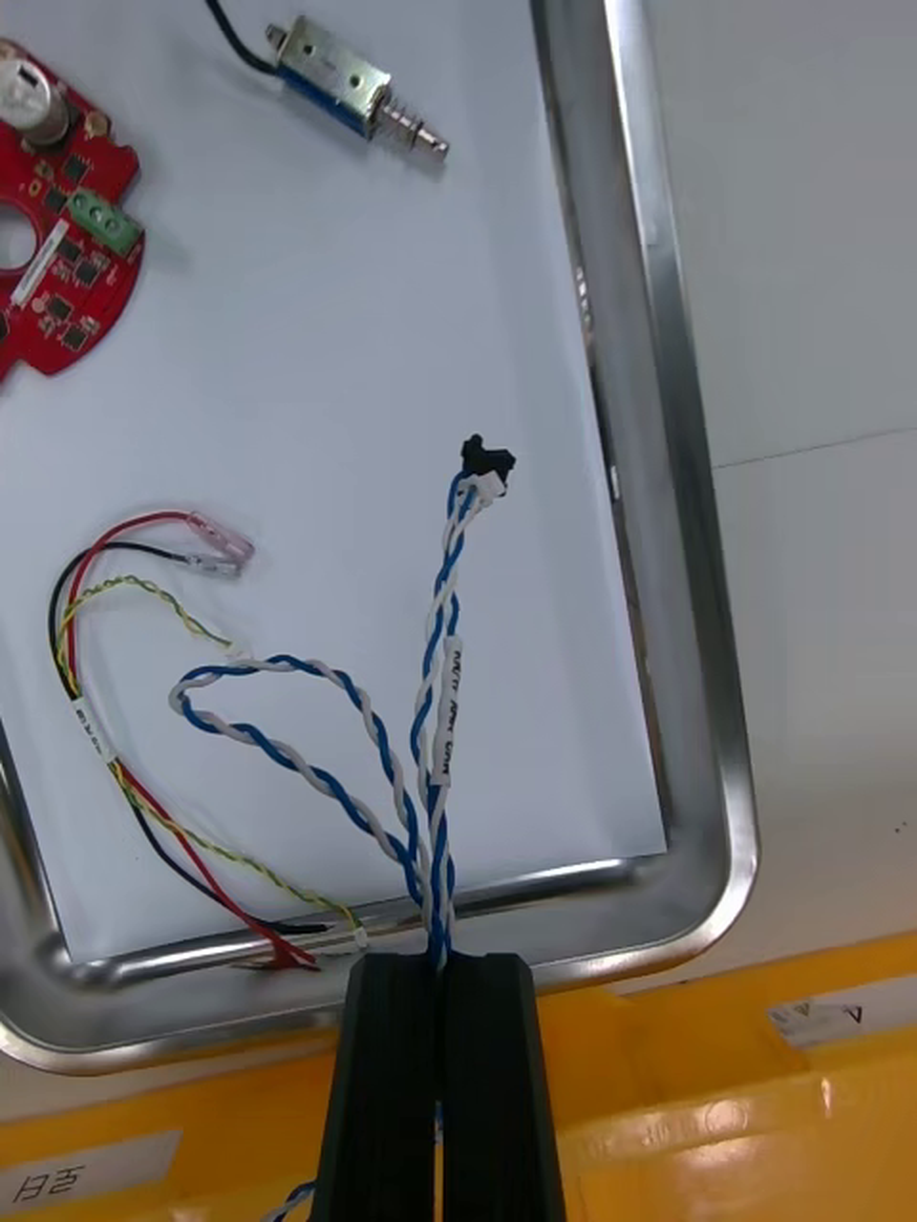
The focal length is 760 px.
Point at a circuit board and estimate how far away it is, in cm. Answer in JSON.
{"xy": [71, 287], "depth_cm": 22.3}
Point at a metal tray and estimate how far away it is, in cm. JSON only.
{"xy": [600, 90], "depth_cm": 20.1}
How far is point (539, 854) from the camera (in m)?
0.261
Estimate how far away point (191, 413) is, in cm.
23.4
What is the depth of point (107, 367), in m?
0.231
